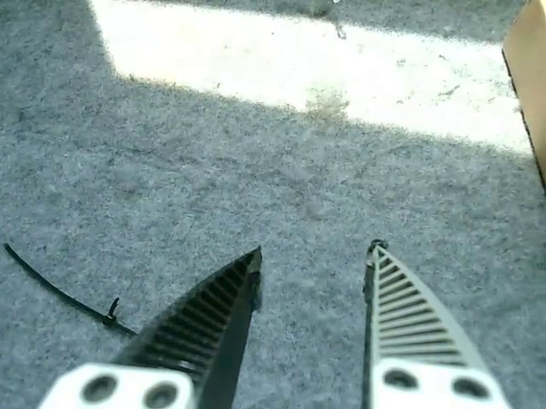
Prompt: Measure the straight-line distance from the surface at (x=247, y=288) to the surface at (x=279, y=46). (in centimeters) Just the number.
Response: 17.2

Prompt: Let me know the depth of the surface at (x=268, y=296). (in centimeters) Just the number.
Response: 19.1

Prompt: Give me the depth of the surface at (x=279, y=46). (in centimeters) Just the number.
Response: 23.8

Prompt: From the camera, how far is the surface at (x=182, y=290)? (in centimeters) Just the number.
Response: 19.5

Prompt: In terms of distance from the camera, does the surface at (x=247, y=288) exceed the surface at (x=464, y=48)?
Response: nope

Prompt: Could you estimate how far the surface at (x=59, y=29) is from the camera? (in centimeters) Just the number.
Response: 25.6

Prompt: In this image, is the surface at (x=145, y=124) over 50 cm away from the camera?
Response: nope

